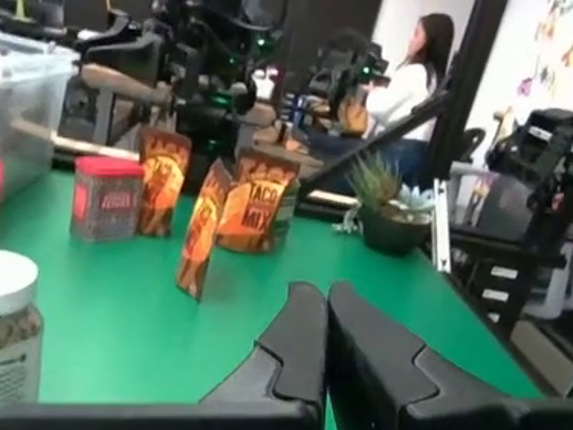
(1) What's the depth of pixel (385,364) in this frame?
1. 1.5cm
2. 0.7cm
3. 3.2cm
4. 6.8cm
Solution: 4
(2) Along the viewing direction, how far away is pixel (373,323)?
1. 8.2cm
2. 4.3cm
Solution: 1
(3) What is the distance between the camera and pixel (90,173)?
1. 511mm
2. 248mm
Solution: 1
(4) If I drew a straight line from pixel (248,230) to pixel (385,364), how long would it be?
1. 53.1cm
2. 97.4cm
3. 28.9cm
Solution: 1
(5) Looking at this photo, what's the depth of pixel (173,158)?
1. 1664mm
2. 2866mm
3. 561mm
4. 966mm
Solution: 3
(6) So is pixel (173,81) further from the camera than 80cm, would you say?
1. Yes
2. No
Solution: 2
